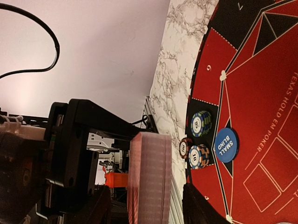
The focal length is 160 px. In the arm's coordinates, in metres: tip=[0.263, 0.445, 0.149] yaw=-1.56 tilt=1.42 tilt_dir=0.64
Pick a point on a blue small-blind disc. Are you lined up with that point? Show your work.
Blue small-blind disc: pixel (226, 145)
Where the gripper would land if it went straight down: (270, 173)
Gap right in the picture ≈ -0.059 m
Gap up in the picture ≈ 0.050 m
Picture right, in the arm's axes = (cos(yaw), sin(yaw)) = (cos(-1.56), sin(-1.56)) = (0.011, -1.000)
Picture up, in the arm's axes = (-sin(yaw), cos(yaw)) = (1.000, 0.011)
Move = gap right × picture right + gap up × picture up = -0.059 × (0.011, -1.000) + 0.050 × (1.000, 0.011) = (0.049, 0.060) m
Goal = tip + move = (0.263, 0.445) + (0.049, 0.060) = (0.312, 0.505) m
Distance to move = √(0.049² + 0.060²) = 0.077 m
Lined up (within 0.02 m)? 0.077 ≥ 0.02, so no
